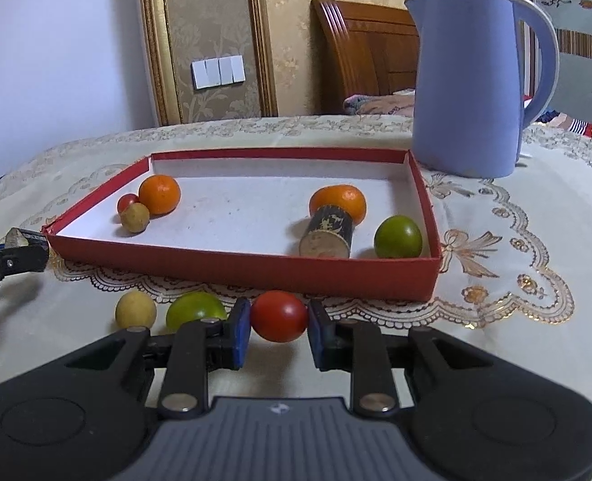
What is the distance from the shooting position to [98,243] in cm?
22.7

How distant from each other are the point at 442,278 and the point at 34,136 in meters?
1.115

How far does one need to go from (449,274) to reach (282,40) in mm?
1146

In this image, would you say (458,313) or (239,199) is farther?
(239,199)

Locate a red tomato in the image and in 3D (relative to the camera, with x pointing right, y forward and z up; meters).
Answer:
[279, 316], at (-0.006, 0.133, -0.030)

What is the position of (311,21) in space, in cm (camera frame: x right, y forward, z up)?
(7.1, 110.1, 84.1)

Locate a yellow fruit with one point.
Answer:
(135, 309)

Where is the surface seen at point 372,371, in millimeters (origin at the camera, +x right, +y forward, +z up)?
(17, 71, -30)

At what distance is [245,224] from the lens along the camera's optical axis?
0.970 ft

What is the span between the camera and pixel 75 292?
0.745ft

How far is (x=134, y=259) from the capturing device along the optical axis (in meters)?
0.229

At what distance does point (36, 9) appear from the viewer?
0.602 meters

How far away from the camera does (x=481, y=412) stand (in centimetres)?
5.0

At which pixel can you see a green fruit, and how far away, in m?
(194,309), 0.167 m

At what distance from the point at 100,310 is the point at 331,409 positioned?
0.212 meters

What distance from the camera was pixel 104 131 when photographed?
91.5cm

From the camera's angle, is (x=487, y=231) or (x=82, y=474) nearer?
(x=82, y=474)

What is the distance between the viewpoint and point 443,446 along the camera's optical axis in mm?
44

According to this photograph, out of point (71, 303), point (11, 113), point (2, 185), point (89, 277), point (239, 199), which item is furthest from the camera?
point (11, 113)

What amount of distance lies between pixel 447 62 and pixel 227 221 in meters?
0.304
